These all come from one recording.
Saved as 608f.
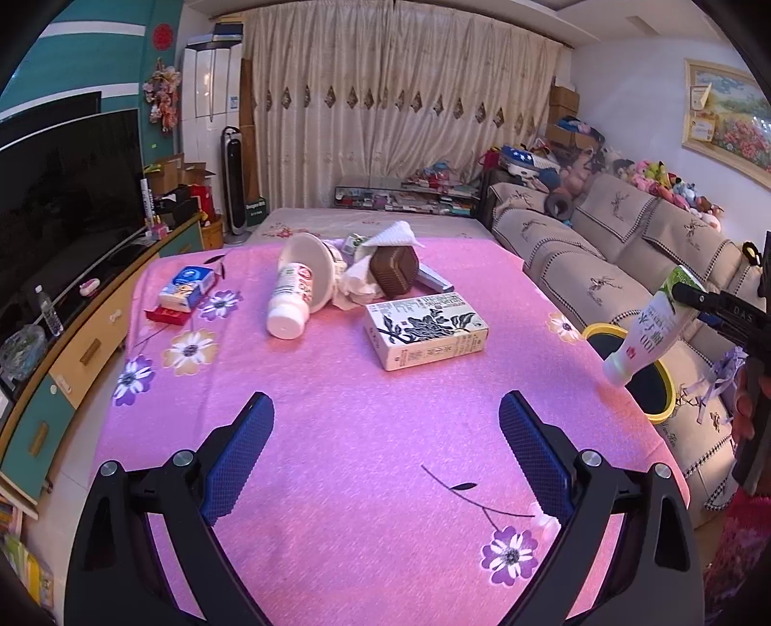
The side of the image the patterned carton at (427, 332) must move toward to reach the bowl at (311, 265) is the left.
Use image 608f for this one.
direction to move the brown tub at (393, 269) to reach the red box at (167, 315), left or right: left
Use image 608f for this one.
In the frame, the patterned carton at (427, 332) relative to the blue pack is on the right.
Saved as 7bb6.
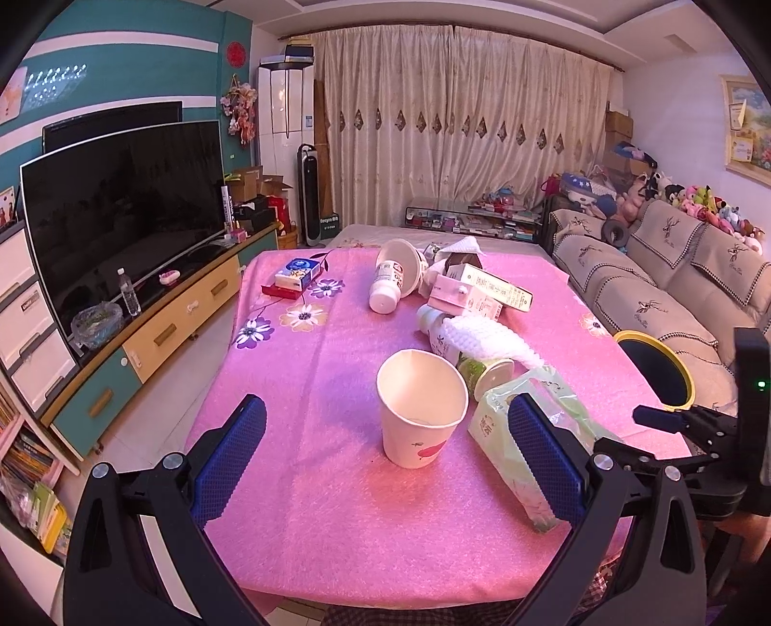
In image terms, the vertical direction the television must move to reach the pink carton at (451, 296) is down.
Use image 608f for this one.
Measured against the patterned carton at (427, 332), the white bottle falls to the left in the image.
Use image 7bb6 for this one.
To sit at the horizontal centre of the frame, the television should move right.
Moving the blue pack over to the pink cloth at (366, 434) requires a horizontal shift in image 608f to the right.
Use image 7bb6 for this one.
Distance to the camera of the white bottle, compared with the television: closer.
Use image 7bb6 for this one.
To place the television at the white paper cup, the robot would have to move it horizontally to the right in the image.
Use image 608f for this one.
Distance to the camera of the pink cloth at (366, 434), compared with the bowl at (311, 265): closer.
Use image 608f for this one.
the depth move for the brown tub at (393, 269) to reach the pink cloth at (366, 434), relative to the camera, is closer
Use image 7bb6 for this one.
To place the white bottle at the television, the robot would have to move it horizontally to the left in the image.
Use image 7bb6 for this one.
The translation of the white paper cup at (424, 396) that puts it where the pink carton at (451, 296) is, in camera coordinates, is 3.8 cm right, 9.2 cm up and 6.5 cm forward.
